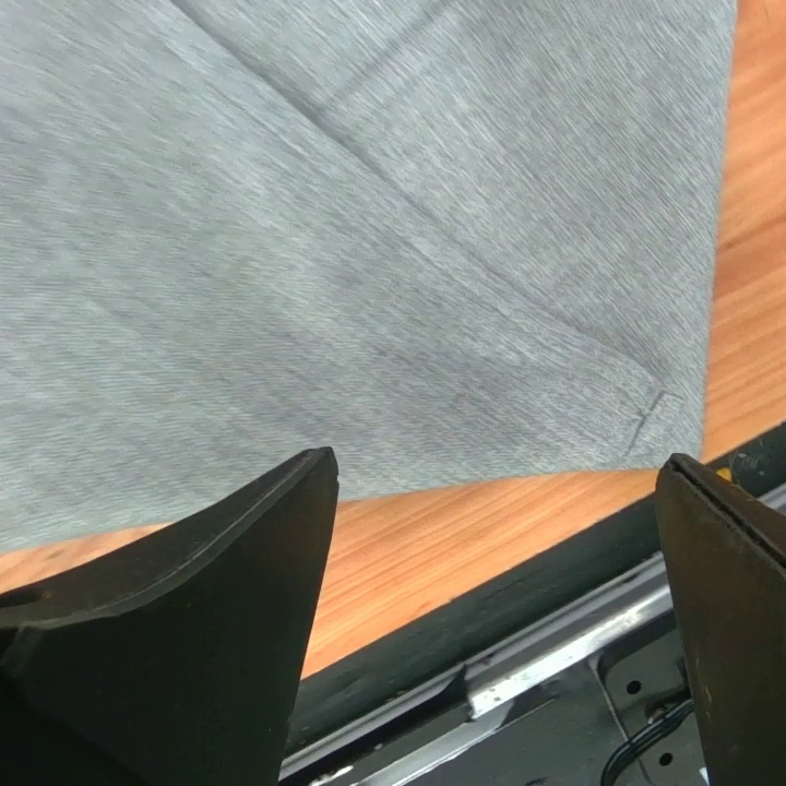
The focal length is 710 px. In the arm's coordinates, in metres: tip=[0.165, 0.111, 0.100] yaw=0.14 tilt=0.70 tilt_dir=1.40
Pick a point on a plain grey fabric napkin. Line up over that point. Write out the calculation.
Plain grey fabric napkin: pixel (241, 269)
Going straight down, the gripper lands at: (431, 387)
Offset right in the image ≈ -0.057 m
Offset up in the image ≈ 0.040 m
Image right, in the arm's axes = (cos(yaw), sin(yaw)) = (cos(0.14), sin(0.14)) = (0.990, 0.140)
Image up, in the arm's axes = (-sin(yaw), cos(yaw)) = (-0.140, 0.990)
Move = offset right · image right + offset up · image up = -0.057 · (0.990, 0.140) + 0.040 · (-0.140, 0.990) = (-0.062, 0.032) m
New position = tip + move = (0.165, 0.111) + (-0.062, 0.032) = (0.103, 0.143) m
Distance to move = √((-0.062)² + 0.032²) = 0.070 m
Lined up already (within 0.02 m)? 0.070 ≥ 0.02, so no
